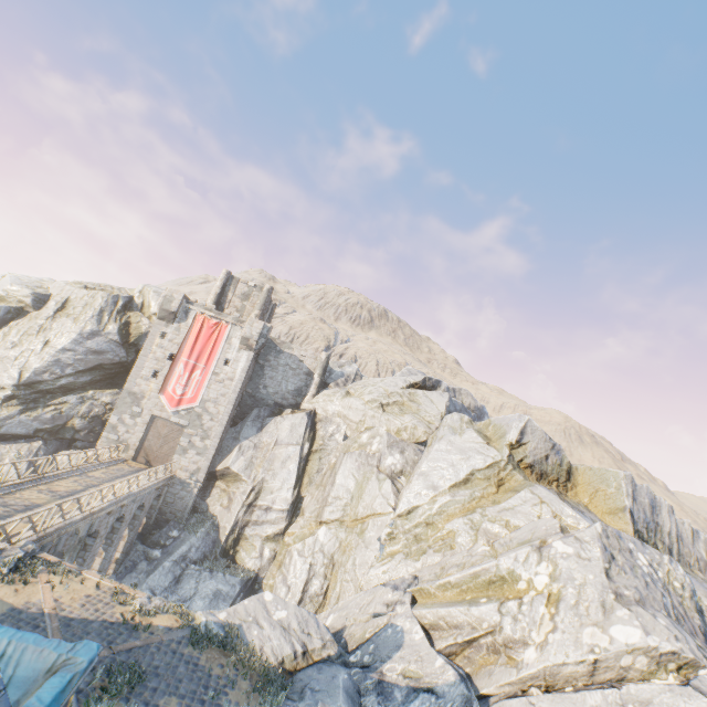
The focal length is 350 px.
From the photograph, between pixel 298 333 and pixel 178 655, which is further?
pixel 298 333

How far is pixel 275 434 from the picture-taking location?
3184 cm

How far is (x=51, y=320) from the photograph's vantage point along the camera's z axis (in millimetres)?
31484

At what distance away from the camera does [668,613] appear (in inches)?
492

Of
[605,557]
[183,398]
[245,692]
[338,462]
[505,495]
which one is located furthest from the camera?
[183,398]

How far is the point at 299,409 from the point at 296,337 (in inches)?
1574

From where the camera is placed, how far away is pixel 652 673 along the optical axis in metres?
10.5

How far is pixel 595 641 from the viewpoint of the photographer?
1045 cm

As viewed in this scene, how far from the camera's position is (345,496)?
24.4 meters

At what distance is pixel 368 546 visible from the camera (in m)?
20.6

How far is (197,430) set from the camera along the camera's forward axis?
3033 centimetres

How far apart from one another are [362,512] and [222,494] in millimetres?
13608

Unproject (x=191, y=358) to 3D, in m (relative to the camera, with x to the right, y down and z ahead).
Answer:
(-14.22, 0.44, 31.06)

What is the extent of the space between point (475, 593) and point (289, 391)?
24.6 metres

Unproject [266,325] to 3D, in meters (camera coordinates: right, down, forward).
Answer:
(-8.03, -2.61, 32.75)

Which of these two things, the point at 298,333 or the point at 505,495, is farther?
the point at 298,333

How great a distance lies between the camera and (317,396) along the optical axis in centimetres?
3462

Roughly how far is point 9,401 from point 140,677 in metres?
28.9

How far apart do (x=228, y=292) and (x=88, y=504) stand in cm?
2427

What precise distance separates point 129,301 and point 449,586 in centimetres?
3573

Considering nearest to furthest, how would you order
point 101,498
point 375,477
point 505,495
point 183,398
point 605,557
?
point 605,557 → point 101,498 → point 505,495 → point 375,477 → point 183,398

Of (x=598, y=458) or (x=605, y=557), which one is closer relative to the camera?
(x=605, y=557)

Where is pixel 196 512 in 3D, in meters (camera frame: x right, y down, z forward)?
(-13.00, 13.10, 29.20)
